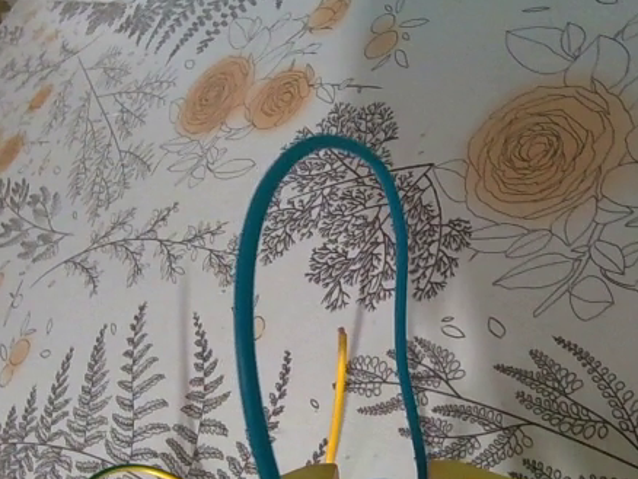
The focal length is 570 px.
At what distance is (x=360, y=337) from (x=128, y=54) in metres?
0.238

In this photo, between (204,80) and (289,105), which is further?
(204,80)

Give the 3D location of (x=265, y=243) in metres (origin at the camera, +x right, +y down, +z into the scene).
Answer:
(-0.016, 0.002, 0.179)

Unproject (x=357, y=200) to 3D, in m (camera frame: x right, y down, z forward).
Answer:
(0.011, -0.011, 0.164)

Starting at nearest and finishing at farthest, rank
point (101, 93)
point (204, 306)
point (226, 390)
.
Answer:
1. point (226, 390)
2. point (204, 306)
3. point (101, 93)

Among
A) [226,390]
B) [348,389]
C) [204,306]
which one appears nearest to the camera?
[348,389]

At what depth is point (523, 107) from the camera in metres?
0.145

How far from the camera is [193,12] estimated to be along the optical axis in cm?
29.3

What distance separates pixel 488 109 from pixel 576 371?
0.250ft

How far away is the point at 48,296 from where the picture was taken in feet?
0.799

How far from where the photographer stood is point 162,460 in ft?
0.530

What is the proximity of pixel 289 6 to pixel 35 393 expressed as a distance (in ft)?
0.588

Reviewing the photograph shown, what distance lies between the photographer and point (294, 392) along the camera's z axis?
0.475ft

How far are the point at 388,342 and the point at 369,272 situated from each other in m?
0.021

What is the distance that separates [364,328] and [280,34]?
5.57 inches

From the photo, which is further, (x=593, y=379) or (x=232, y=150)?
(x=232, y=150)

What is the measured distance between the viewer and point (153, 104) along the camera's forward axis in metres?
0.270

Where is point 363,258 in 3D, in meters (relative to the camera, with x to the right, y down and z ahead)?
(0.012, 0.005, 0.153)

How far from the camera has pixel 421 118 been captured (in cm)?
16.4

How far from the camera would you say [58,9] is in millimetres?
426

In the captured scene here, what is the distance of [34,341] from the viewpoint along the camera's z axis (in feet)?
0.766

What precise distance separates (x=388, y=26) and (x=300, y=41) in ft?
0.135

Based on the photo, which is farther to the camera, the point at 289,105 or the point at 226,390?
the point at 289,105
